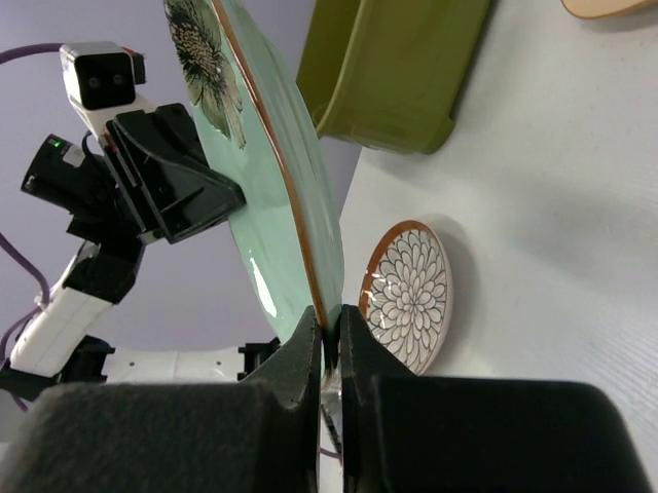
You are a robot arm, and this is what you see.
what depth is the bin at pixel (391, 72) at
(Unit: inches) About 17.3in
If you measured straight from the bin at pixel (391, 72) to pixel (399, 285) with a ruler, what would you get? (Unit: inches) About 10.3in
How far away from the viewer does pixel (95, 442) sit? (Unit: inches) About 1.2in
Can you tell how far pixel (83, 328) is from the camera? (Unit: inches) About 17.9in
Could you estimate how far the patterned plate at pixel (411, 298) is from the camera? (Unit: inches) About 19.8in
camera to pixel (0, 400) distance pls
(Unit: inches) About 24.5in
